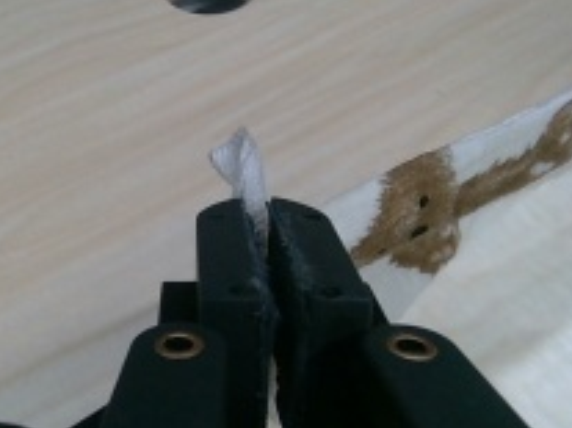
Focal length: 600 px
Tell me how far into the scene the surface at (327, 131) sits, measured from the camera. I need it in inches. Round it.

About 10 inches.

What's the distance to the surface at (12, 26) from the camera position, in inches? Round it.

About 11 inches.

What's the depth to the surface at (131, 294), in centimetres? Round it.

About 21 centimetres.

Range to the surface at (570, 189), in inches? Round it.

About 10 inches.

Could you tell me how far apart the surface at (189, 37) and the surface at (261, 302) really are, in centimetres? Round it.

About 24 centimetres.

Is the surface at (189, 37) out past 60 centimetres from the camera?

No.

